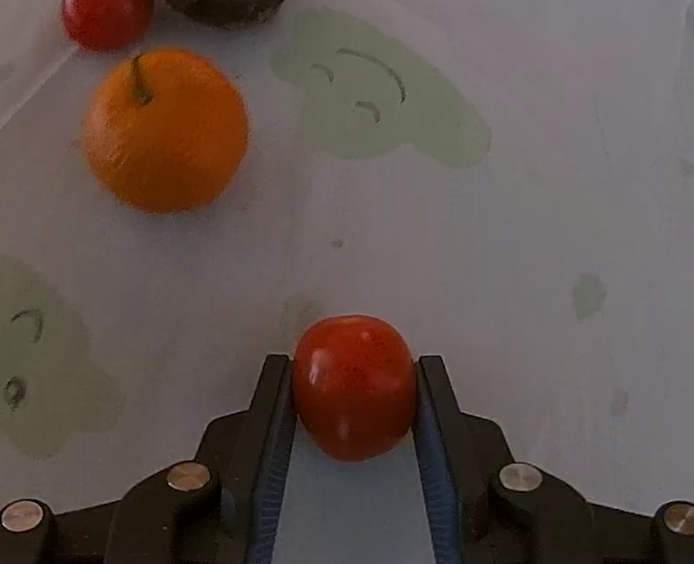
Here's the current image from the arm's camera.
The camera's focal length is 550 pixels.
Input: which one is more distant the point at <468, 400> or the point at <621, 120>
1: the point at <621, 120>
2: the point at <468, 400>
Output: 1
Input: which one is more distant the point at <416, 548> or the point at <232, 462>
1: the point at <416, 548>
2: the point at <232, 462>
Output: 1
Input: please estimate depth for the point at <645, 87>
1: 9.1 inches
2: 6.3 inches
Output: 2
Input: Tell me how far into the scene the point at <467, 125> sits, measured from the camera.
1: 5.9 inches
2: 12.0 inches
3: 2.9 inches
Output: 1
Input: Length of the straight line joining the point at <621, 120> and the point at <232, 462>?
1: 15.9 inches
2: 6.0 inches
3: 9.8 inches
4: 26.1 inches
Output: 2
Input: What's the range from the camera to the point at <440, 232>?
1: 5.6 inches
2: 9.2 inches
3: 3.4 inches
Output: 1
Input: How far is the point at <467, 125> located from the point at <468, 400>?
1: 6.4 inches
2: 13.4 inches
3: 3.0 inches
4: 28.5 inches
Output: 3
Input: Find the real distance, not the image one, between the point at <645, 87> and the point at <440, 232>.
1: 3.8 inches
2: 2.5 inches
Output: 1
